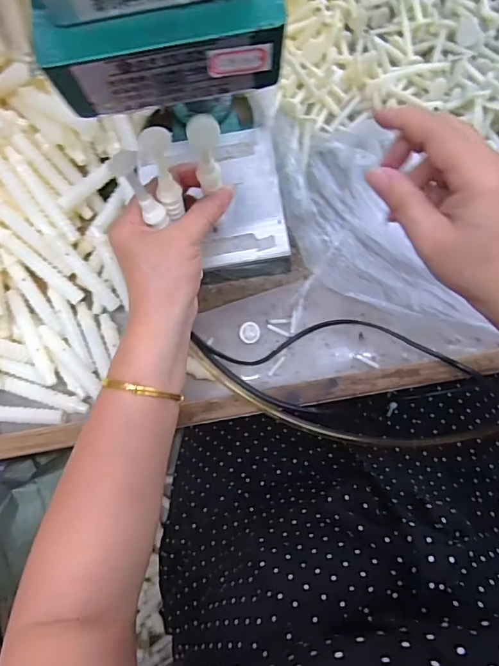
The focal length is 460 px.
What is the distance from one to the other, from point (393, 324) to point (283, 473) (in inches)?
7.37

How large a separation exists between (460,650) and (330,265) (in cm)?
31.1

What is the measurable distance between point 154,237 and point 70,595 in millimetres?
228

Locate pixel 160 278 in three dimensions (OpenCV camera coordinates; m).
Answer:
(-0.060, -0.036, 0.312)

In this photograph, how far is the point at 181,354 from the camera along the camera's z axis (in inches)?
13.14

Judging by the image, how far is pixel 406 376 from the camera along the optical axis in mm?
395

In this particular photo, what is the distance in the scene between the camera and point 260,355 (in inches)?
16.96

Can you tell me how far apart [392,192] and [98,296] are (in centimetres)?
27.5

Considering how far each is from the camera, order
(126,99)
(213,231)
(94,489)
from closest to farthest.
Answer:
(126,99) < (94,489) < (213,231)

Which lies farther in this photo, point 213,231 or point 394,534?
point 213,231

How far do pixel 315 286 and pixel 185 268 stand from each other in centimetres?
16.0

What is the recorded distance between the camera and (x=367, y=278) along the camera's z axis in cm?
43.0

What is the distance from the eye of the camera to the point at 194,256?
32.0 cm

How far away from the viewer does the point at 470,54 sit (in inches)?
16.61

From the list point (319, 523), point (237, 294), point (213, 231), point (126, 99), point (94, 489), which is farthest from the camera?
point (237, 294)

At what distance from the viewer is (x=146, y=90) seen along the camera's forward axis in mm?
191

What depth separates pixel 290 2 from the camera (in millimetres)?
422

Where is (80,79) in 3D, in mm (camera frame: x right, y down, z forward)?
(-65, -98, 179)

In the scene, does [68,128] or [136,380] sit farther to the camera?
[68,128]

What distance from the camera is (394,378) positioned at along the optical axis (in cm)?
39.3

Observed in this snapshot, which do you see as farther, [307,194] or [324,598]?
[307,194]

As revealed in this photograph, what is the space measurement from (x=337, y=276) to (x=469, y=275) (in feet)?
0.553

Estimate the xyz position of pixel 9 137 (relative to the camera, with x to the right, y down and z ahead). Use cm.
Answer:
(-20.7, -16.9, 40.2)
